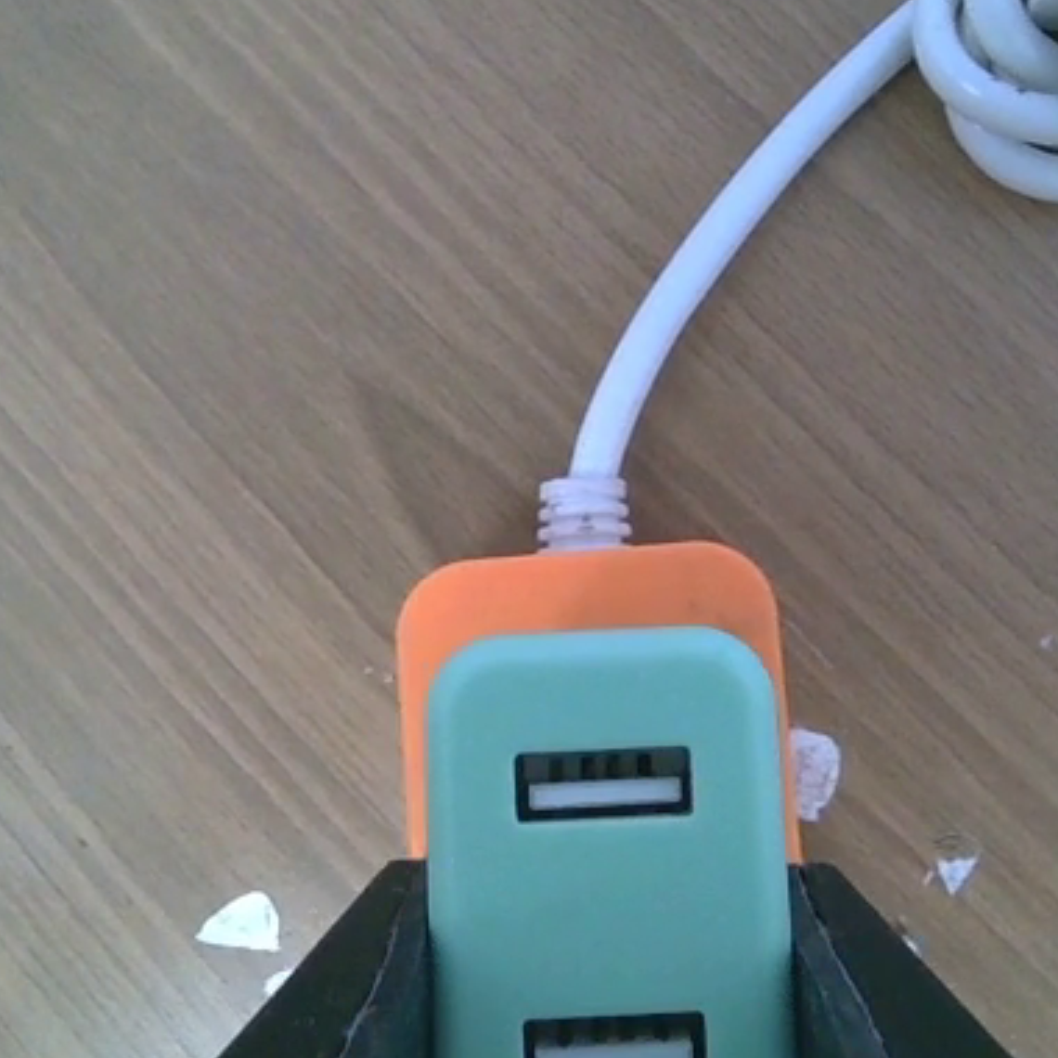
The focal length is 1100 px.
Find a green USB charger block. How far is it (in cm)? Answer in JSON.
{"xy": [611, 931], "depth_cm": 7.6}
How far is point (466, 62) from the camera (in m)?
0.180
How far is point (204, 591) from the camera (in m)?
0.173
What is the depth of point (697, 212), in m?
0.176
